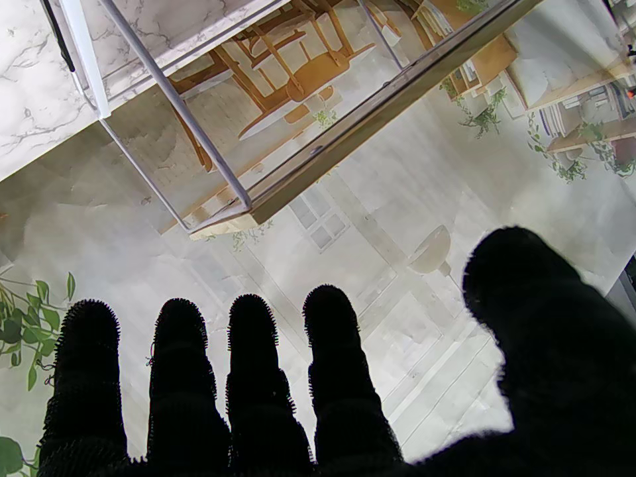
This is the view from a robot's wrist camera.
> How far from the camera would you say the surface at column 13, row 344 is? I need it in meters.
0.502 meters.
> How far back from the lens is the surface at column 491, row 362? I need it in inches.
35.4 inches.
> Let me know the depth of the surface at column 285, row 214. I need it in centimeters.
70.8 centimeters.
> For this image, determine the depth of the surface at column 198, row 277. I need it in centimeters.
61.6 centimeters.
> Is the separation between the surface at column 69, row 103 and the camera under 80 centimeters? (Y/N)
Y.
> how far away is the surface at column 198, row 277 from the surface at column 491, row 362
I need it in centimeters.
70.6 centimeters.
